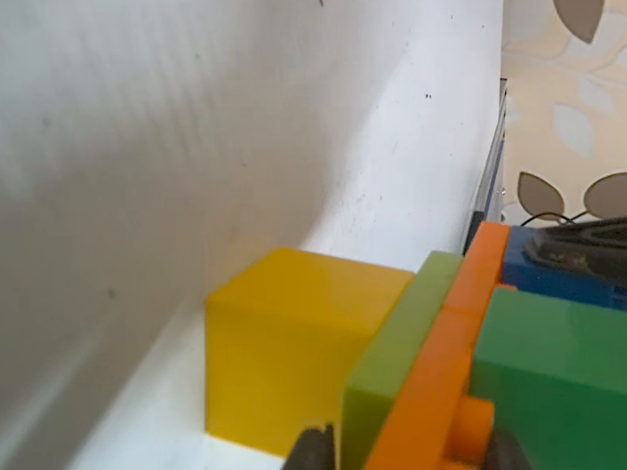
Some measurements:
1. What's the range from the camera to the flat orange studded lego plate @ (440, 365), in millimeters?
Somewhere near 95 millimeters.
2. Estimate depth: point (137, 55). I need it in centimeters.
9.0 centimeters from the camera.
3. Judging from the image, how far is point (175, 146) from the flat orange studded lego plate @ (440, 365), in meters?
Looks like 0.060 meters.
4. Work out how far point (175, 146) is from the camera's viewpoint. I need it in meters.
I'd say 0.104 meters.
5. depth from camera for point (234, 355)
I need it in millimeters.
Close to 125 millimeters.
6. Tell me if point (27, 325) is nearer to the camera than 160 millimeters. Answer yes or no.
yes
